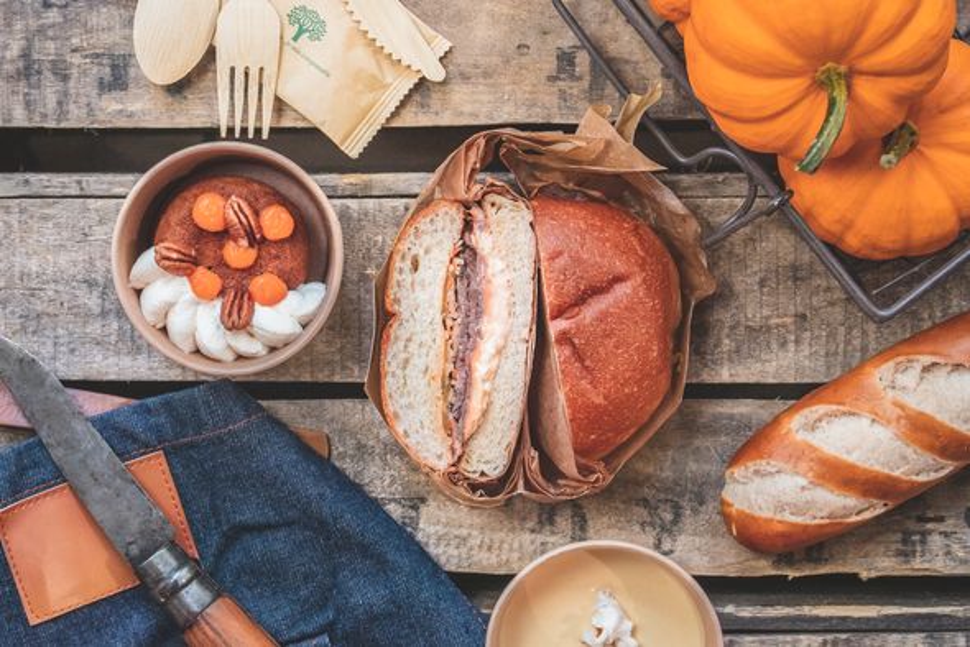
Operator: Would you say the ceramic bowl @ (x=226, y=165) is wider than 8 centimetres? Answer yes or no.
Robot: yes
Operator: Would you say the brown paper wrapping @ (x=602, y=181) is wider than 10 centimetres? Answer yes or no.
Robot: yes
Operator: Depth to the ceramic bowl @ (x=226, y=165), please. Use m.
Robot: about 0.853 metres
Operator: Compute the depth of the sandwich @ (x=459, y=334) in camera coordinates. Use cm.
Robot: about 83.9 centimetres
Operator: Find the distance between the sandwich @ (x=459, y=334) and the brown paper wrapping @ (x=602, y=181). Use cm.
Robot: about 10.2 centimetres
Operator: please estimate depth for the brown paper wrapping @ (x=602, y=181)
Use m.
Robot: about 0.858 metres
